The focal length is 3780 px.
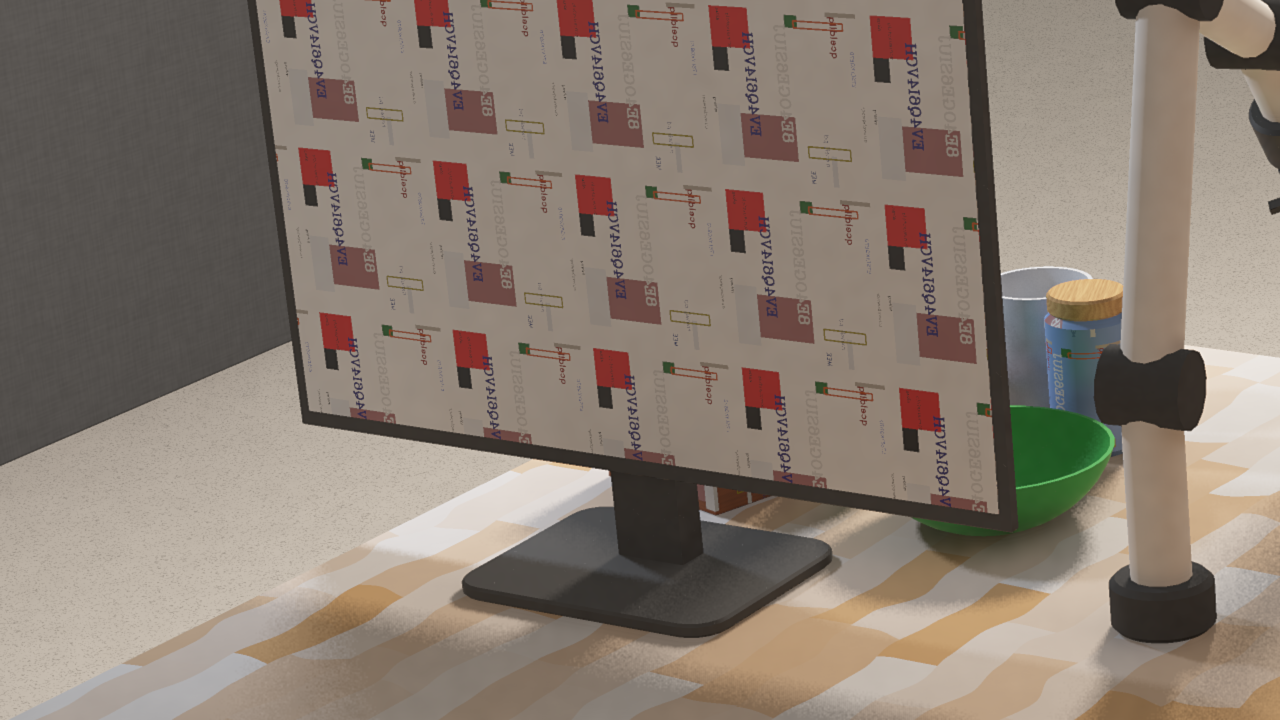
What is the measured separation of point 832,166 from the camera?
2.41 meters

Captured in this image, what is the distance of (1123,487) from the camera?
2.69 m

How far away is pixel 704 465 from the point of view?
255.2 centimetres

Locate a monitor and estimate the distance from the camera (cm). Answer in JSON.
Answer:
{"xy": [651, 268], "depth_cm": 252.6}

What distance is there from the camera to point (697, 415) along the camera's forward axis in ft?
8.34

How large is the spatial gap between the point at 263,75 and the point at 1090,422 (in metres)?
0.64

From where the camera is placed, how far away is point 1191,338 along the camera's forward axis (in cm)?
547.5

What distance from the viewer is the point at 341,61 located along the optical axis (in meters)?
2.63

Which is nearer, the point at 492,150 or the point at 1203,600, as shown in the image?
the point at 1203,600

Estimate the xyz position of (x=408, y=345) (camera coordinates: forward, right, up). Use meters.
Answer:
(2.679, -0.164, 0.010)

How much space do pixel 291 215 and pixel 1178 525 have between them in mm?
696

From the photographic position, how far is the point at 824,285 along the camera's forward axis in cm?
244.6

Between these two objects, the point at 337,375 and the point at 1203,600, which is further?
the point at 337,375

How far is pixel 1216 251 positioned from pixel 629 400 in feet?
11.23

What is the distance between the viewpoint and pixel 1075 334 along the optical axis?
2.72 metres

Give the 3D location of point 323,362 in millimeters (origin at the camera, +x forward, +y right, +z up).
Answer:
(2734, -229, -2)

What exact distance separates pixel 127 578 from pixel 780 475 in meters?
2.56
